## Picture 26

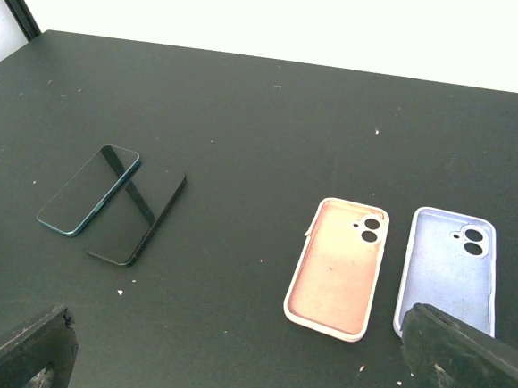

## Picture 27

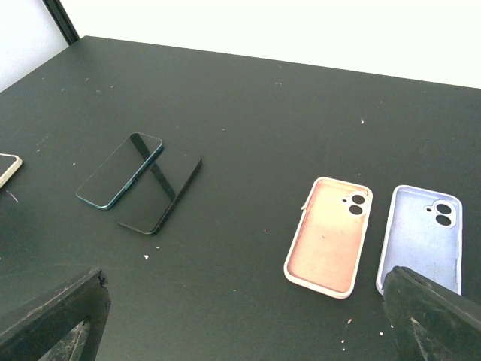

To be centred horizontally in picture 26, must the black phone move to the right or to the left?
right
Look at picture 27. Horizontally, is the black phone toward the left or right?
left
